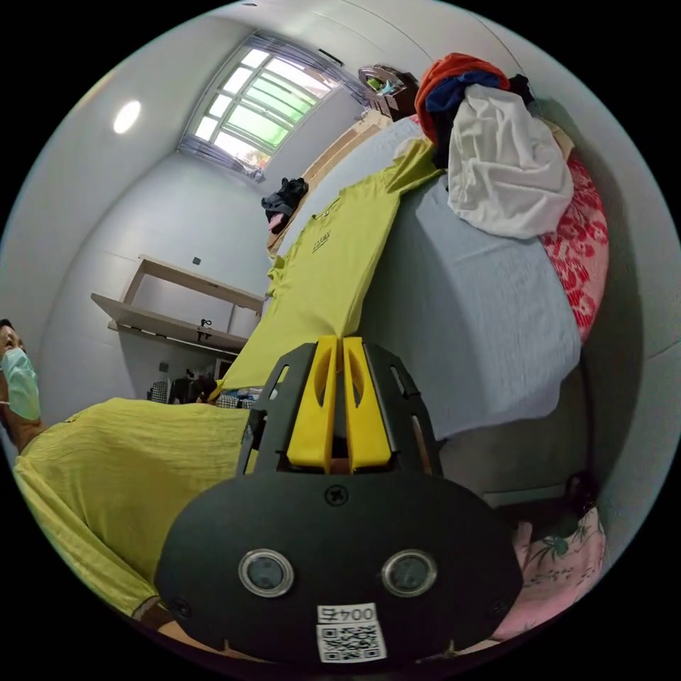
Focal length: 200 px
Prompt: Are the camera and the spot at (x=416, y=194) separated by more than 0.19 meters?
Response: Yes

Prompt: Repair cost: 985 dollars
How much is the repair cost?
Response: 985 dollars

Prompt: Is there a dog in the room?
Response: No, there isn't.

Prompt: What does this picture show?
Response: A black gripper with yellow fingers is held in front of a yellow-green shirt laid out on a light blue surface in a room, with a masked person at the left edge.

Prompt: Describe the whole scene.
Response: A fisheye view shows a room with pale walls, a barred window and a bright round light. A yellow-green shirt is spread on a light blue cloth, next to a pile of white, orange and dark blue fabric and a red and white patterned cloth. A person in a yellow-green top and a face mask is at the left, and a black gripper with yellow fingers is in the foreground.

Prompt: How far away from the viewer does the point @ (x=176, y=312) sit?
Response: 2.156 meters

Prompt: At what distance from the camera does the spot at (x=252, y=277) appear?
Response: 2.650 meters

